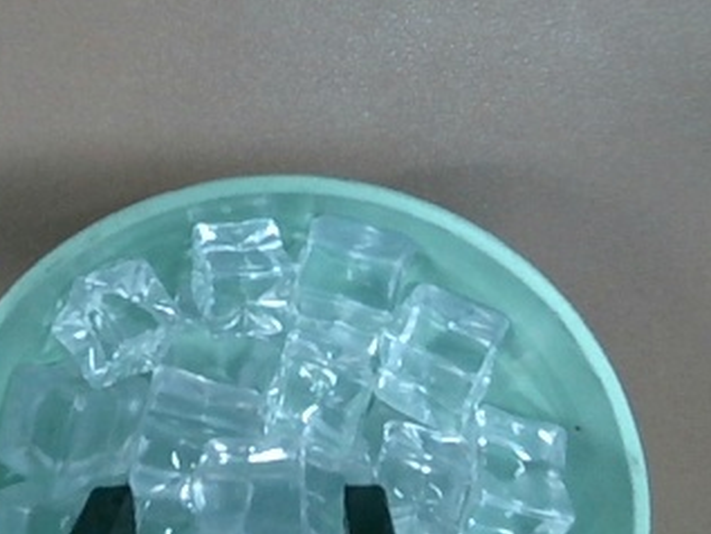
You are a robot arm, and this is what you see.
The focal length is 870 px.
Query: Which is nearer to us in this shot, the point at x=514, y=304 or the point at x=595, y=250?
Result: point at x=514, y=304
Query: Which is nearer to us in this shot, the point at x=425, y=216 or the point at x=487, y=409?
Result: point at x=425, y=216
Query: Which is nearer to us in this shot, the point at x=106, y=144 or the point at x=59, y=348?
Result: point at x=59, y=348
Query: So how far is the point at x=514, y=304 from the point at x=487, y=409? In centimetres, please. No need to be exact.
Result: 3
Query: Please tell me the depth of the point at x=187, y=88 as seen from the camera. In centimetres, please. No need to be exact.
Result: 20
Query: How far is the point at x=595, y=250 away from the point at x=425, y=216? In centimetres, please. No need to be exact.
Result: 7
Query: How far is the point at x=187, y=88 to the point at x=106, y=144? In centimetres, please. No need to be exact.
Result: 2
